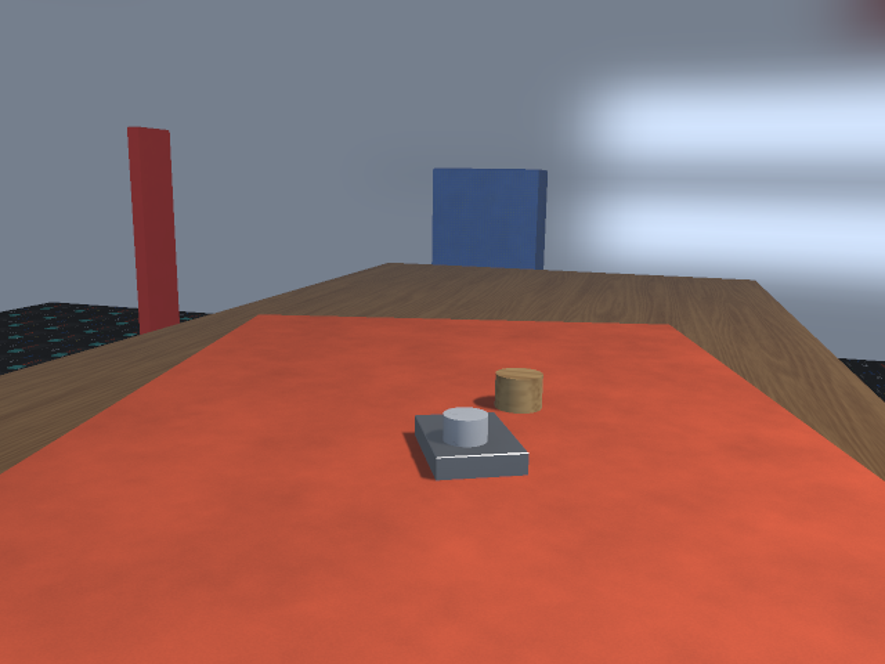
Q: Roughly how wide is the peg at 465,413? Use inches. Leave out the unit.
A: 0.9
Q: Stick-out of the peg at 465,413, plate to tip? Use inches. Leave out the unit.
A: 0.6
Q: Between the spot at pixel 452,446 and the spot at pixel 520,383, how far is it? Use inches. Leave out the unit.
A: 4.1
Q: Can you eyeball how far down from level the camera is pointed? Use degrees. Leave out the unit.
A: 11
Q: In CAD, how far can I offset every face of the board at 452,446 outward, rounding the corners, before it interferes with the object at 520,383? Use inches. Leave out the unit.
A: 1.5
